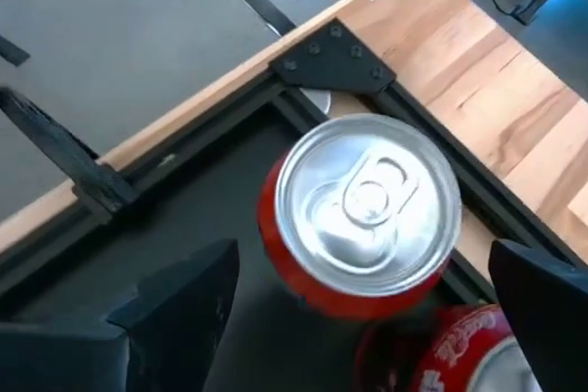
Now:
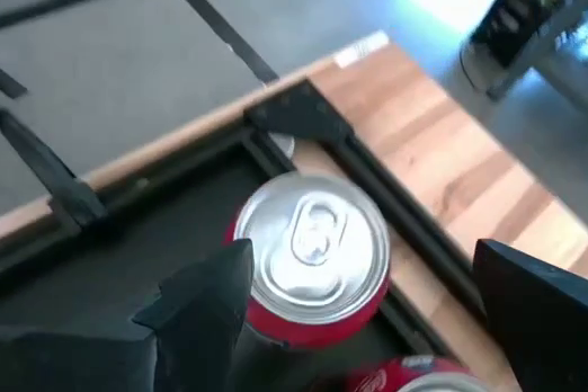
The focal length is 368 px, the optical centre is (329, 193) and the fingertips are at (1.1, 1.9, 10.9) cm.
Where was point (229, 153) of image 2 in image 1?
[258, 115]
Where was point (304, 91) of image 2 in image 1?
[335, 33]
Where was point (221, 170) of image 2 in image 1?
[251, 134]
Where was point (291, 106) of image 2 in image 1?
[321, 53]
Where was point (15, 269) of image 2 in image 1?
[54, 261]
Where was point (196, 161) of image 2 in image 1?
[224, 128]
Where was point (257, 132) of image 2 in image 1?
[287, 88]
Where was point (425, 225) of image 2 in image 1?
[481, 179]
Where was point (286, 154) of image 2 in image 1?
[322, 110]
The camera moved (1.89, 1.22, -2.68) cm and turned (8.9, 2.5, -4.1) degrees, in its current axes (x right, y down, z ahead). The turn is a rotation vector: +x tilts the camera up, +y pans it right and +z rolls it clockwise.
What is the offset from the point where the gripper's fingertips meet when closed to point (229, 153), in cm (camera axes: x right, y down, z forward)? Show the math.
Same point in image 1: (258, 115)
Lens distortion: small
With the camera's turn undone = (258, 115) rotated by (-8.9, -2.5, 4.1) degrees = (247, 167)
Parallax in x = 247 - 229 = 18 px
Pixels from centre = 247 - 329 = -82 px
Depth = (focal length × move right - pixels from centre × move ahead) / parallax = (368 × 1.89 - (-82) × (-2.68)) / 18 = (695.52 - 219.76) / 18 = 475.76 / 18 = 26.4 cm
Right of the camera = (x - centre x) × depth / focal length = (229 - 329) × 26.4 / 368 = -7.2 cm
Down from the camera = (y - centre y) × depth / focal length = (153 - 193) × 26.4 / 368 = -2.9 cm
Offset = (right, down, depth) - fingertips = (-7.2, -2.9, 26.4) - (1.1, 1.9, 10.9) = (-8.3, -4.8, 15.5) cm
If I closed now, would that point be between the fingertips? no
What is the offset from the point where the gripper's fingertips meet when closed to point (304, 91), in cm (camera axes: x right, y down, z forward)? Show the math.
Same point in image 1: (335, 33)
Lens distortion: small
With the camera's turn undone = (335, 33) rotated by (-8.9, -2.5, 4.1) degrees = (328, 97)
Parallax in x = 328 - 304 = 24 px
Pixels from centre = 328 - 329 = -1 px
Depth = (focal length × move right - pixels from centre × move ahead) / parallax = (368 × 1.89 - (-1) × (-2.68)) / 24 = (695.52 - 2.68) / 24 = 692.84 / 24 = 28.9 cm
Right of the camera = (x - centre x) × depth / focal length = (304 - 329) × 28.9 / 368 = -2.0 cm
Down from the camera = (y - centre y) × depth / focal length = (91 - 193) × 28.9 / 368 = -8.0 cm
Offset = (right, down, depth) - fingertips = (-2.0, -8.0, 28.9) - (1.1, 1.9, 10.9) = (-3.1, -9.9, 18.0) cm
If I closed now, would that point be between the fingertips? no
